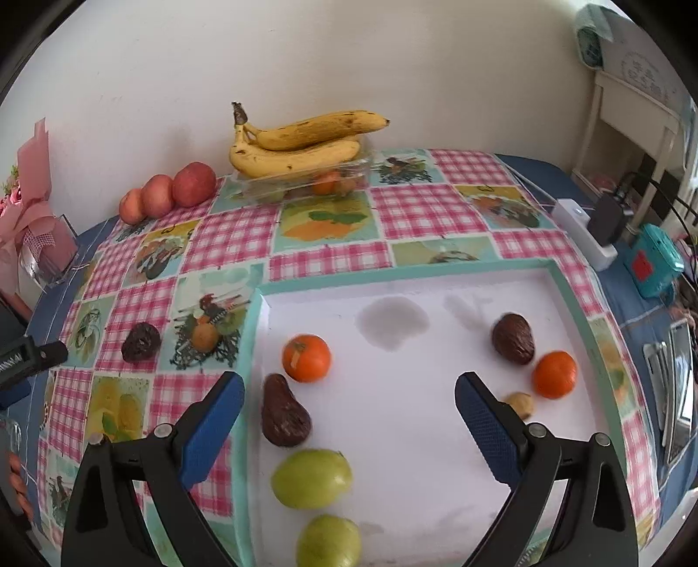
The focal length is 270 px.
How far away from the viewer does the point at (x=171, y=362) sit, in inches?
Depth: 8.6 inches.

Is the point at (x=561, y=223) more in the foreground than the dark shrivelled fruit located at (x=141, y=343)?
no

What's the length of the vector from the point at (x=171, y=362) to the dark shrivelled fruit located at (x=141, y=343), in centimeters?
I'd say 3.8 centimeters.

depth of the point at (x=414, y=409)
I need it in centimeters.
Around 17.9 centimeters.

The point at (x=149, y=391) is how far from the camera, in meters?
Depth: 0.200 meters.

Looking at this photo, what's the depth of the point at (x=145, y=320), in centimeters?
25.1 centimeters from the camera.

